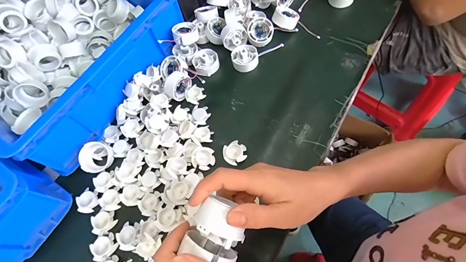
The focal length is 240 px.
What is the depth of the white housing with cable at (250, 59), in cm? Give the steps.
Edge pixels: (233, 49), (283, 47)
Physical span ≈ 10.3 cm
Apparent span = √((283 − 233)² + (49 − 47)²) = 50 px
Depth = focal length × physical span ÷ apparent span = 240 × 10.3 ÷ 50 = 49.4 cm
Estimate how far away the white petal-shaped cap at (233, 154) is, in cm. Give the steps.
Edge pixels: (235, 140), (235, 166)
Physical span ≈ 4.5 cm
Apparent span = 166 − 140 = 26 px
Depth = focal length × physical span ÷ apparent span = 240 × 4.5 ÷ 26 = 41.5 cm
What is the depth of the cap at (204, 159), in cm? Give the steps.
Edge pixels: (203, 146), (203, 170)
Physical span ≈ 4.1 cm
Apparent span = 170 − 146 = 24 px
Depth = focal length × physical span ÷ apparent span = 240 × 4.1 ÷ 24 = 41.0 cm
